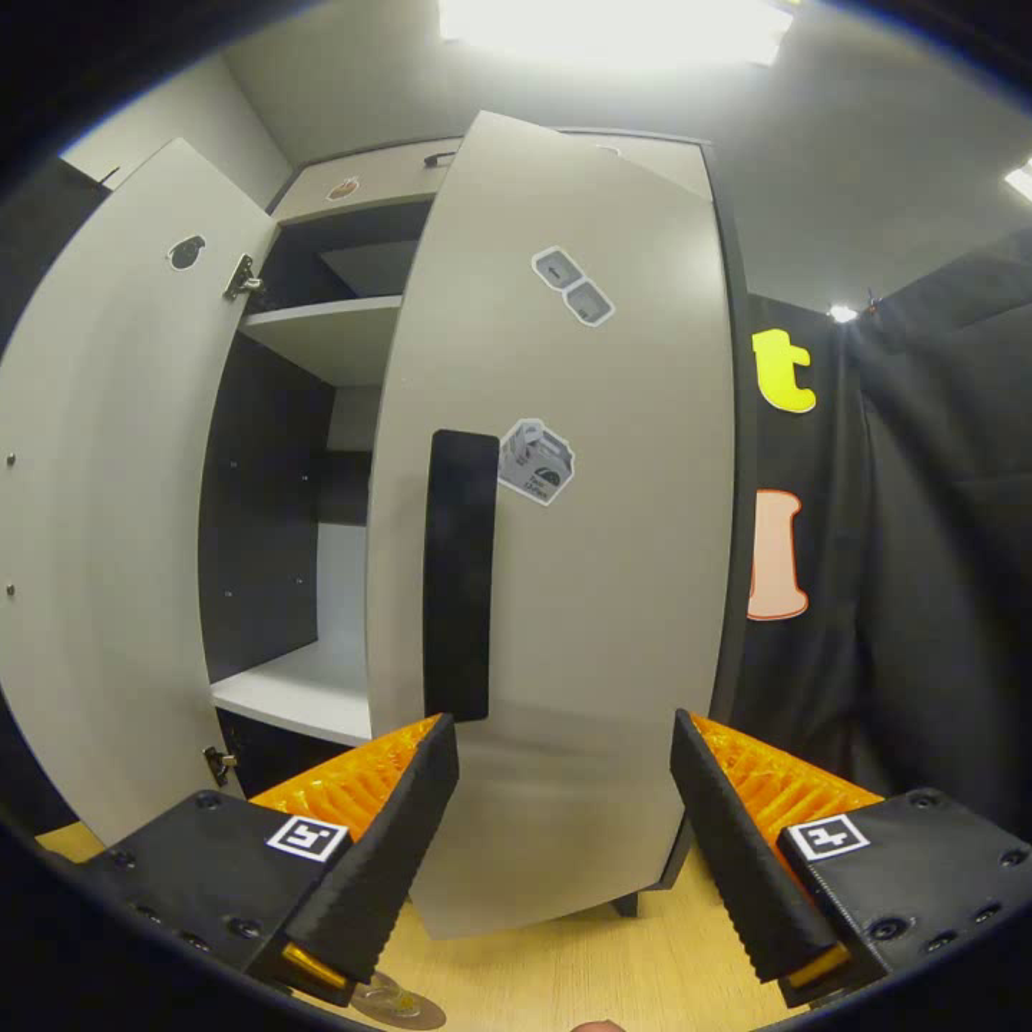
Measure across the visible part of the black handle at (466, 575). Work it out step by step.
Real span ~ 4.7 cm
Edge pixels: (422, 574), (493, 577)
Span in pixels = sqrt((493 - 422)**2 + (577 - 574)**2) = 71 px
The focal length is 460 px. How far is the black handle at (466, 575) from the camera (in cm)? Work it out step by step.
Distance = focal length * real span / span in pixels = 460 * 4.7 / 71 = 30.5 cm
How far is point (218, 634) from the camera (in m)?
0.405
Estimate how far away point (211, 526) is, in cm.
39.7
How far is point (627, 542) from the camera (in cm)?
32.9
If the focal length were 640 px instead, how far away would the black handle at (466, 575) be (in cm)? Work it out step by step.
Distance = focal length * real span / span in pixels = 640 * 4.7 / 71 = 42.4 cm
